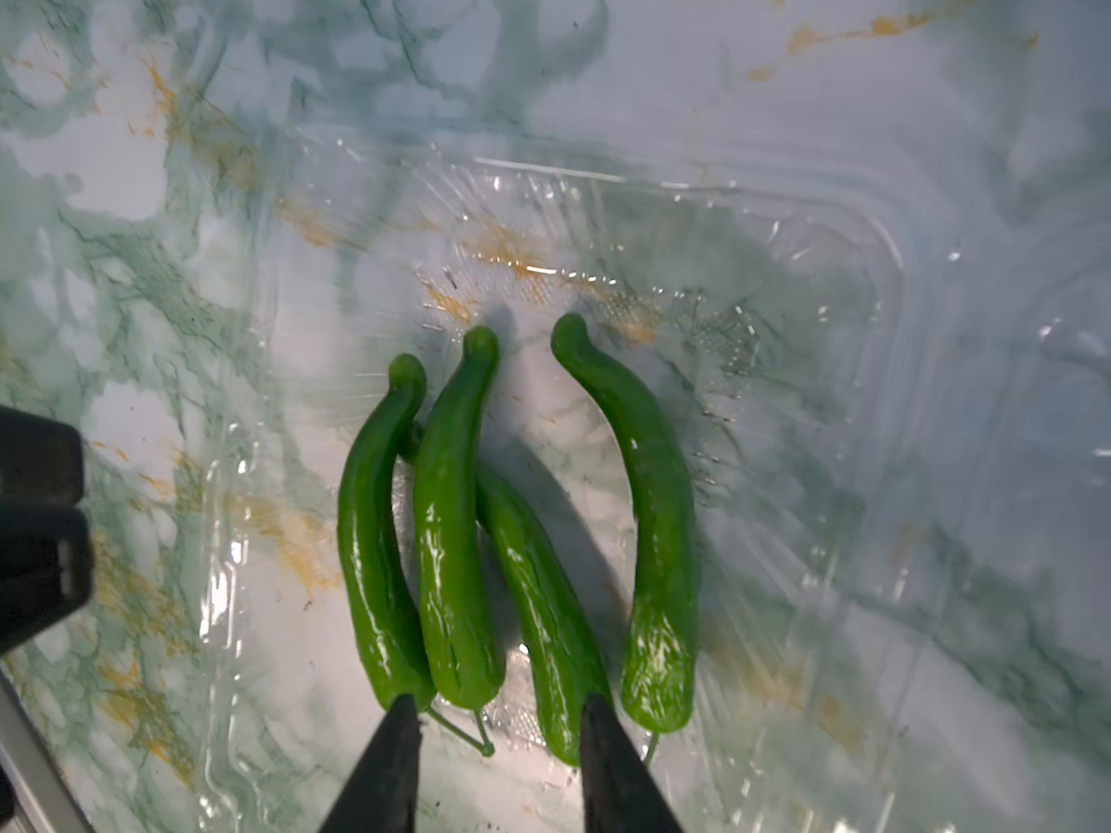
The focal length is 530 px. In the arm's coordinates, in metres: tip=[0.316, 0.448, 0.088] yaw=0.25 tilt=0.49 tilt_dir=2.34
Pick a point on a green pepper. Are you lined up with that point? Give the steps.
Green pepper: at (663, 621)
Spot straight below the gripper: (530, 612)
Error right in the picture ≈ 0.033 m
Error up in the picture ≈ 0.002 m
Picture right, in the arm's axes = (cos(yaw), sin(yaw)) = (cos(0.25), sin(0.25)) = (0.969, 0.247)
Picture up, in the arm's axes = (-sin(yaw), cos(yaw)) = (-0.247, 0.969)
Move = error right × picture right + error up × picture up = 0.033 × (0.969, 0.247) + 0.002 × (-0.247, 0.969) = (0.031, 0.010) m
Goal = tip + move = (0.316, 0.448) + (0.031, 0.010) = (0.347, 0.458) m
Distance to move = √(0.031² + 0.010²) = 0.033 m
Lined up (within 0.02 m)? 0.033 ≥ 0.02, so no
